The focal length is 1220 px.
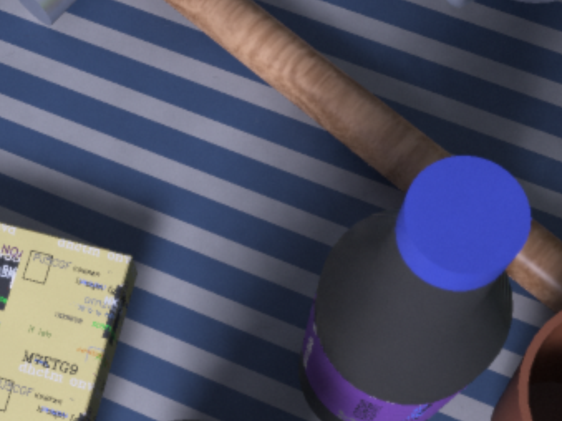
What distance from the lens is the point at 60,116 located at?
1.812ft

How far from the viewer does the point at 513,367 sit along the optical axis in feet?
1.728

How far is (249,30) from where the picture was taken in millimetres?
540

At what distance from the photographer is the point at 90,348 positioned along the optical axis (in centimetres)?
48.9

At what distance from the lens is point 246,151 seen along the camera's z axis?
0.550 m

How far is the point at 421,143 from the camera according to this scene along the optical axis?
1.733 ft
